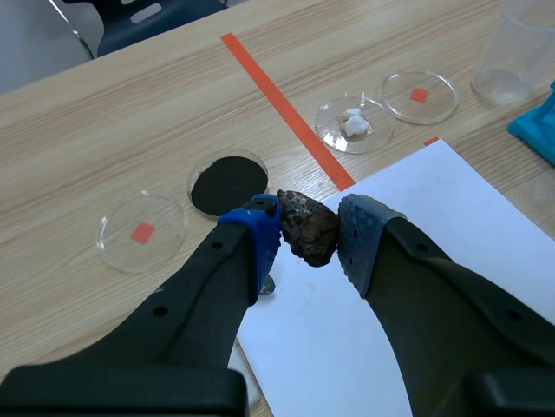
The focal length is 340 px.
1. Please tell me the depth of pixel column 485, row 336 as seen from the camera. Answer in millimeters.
about 67mm
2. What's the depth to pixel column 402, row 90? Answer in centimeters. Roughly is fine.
about 43cm
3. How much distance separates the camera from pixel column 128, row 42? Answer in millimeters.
about 1023mm
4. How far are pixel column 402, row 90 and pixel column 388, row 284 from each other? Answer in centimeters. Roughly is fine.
about 39cm
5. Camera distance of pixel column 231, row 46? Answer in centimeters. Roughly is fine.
about 50cm
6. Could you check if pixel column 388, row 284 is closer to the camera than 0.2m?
yes
